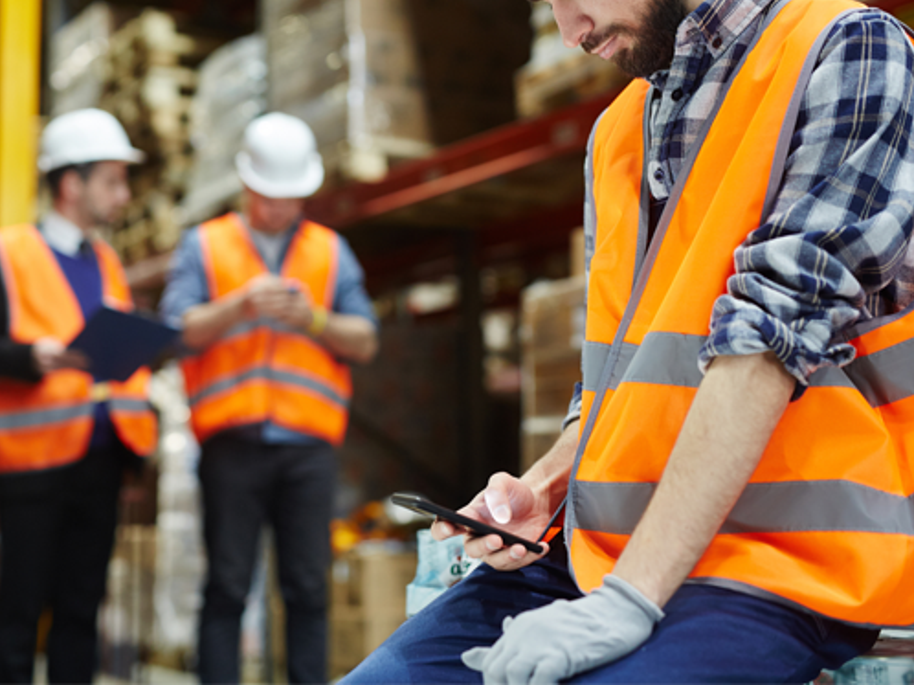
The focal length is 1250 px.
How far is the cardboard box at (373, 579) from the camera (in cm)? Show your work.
Opposite edges: (331, 574), (414, 574)
Real size: about 32.3 cm
Apparent size = 414 - 331 = 83 px
Distance = focal length * real size / apparent size = 1250 * 32.3 / 83 = 486.4 cm
